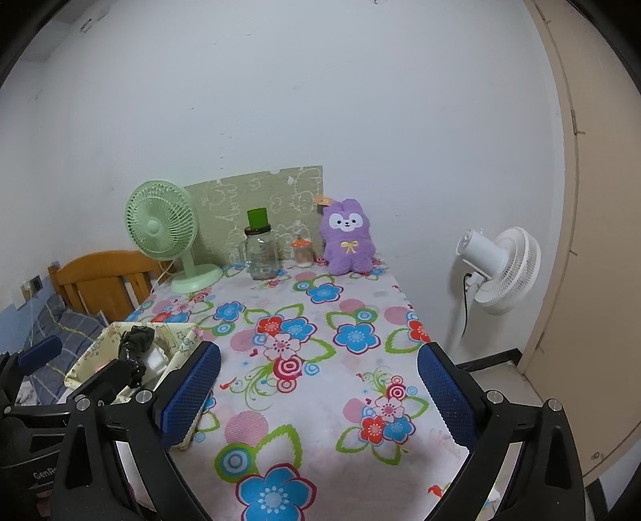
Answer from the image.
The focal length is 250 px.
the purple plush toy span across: 121mm
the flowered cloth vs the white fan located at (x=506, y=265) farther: the white fan
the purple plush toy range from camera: 630mm
